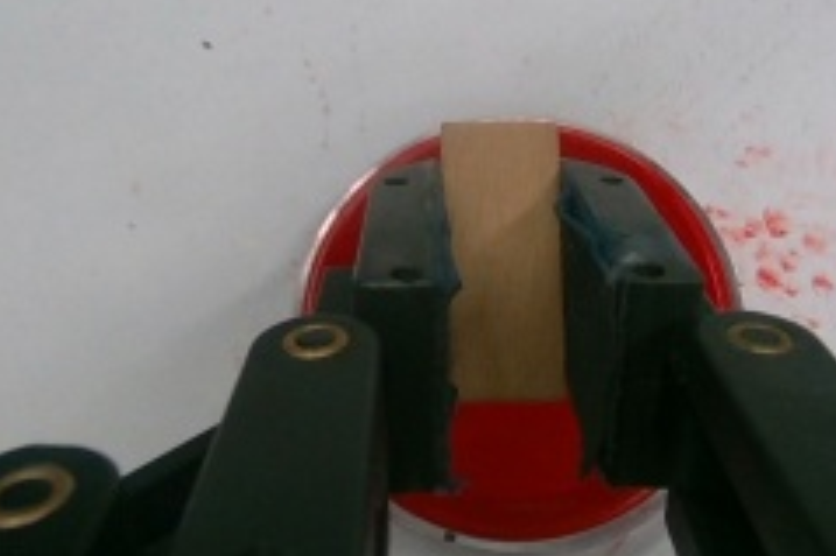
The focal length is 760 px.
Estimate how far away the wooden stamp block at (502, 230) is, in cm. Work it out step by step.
Actual span ≈ 3.8 cm
Opposite edges: (499, 124), (507, 401)
Span in the image = √((507 - 499)² + (401 - 124)²) = 277 px
Depth = focal length · actual span / span in the image = 760 · 3.8 / 277 = 10.4 cm
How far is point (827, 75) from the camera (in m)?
0.160
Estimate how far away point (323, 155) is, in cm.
16.1
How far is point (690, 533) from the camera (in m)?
0.081
